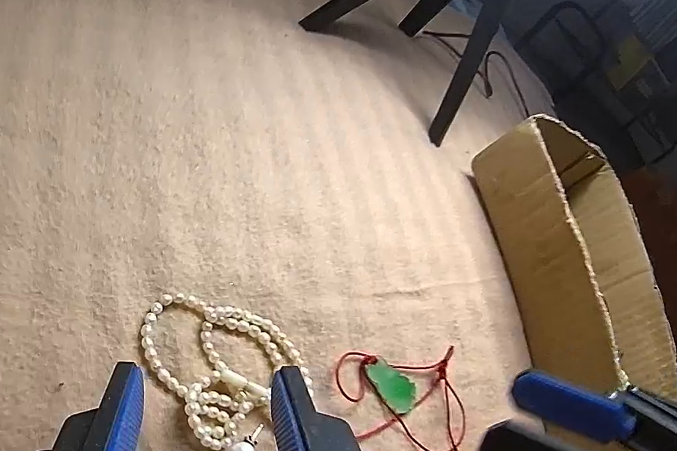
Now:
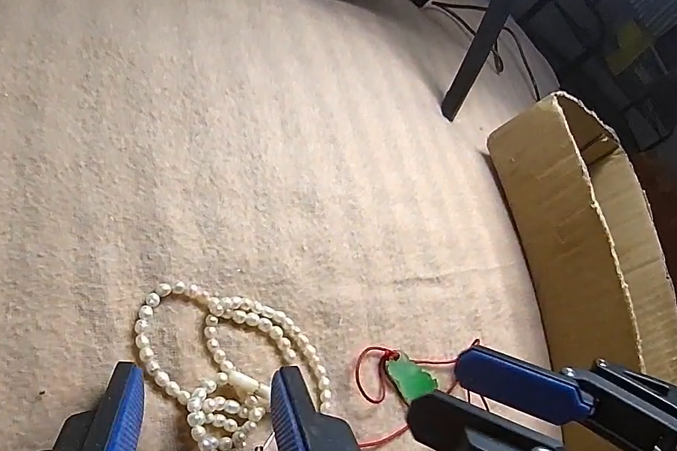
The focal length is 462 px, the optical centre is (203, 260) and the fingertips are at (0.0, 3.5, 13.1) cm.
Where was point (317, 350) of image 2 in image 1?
[301, 354]
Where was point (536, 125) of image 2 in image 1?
[516, 147]
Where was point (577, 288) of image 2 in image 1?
[556, 299]
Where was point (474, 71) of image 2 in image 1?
[458, 97]
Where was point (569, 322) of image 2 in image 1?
[550, 332]
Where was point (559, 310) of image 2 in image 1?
[540, 320]
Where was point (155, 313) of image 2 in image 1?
[158, 320]
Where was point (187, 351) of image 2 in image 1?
[186, 352]
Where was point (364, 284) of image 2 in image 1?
[345, 296]
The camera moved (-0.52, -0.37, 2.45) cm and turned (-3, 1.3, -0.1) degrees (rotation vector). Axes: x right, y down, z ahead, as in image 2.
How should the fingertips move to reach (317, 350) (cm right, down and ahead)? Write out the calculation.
In image 1: (301, 354)
Lens distortion: small
With the camera's turn undone = (301, 354) rotated by (3, -1.3, 0.1) degrees = (289, 329)
Shift in x = 289 - 317 = -28 px
Pixels from centre = 289 - 203 = 86 px
Depth = (focal length × move right - pixels from centre × move ahead) / shift = (462 × (-0.52) - 86 × 2.45) / (-28) = (-240.24 - 210.7) / (-28) = -450.94 / (-28) = 16.1 cm
Right of the camera ≈ 4.1 cm
Down from the camera ≈ 3.3 cm
Offset = (right, down, depth) - fingertips = (4.1, 3.3, 16.1) - (0.0, 3.5, 13.1) = (4.1, -0.2, 3.0) cm
If I closed now, would that point be between the fingertips? no
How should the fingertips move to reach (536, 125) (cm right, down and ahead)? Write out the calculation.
In image 1: (516, 147)
Lens distortion: too large to triangulate
Depth by eye ≈ 21.2 cm
Right of the camera ≈ 19.7 cm
Down from the camera ≈ -8.0 cm
Offset = (right, down, depth) - fingertips = (19.7, -8.0, 21.2) - (0.0, 3.5, 13.1) = (19.7, -11.5, 8.1) cm
If I closed now, would that point be between the fingertips? no
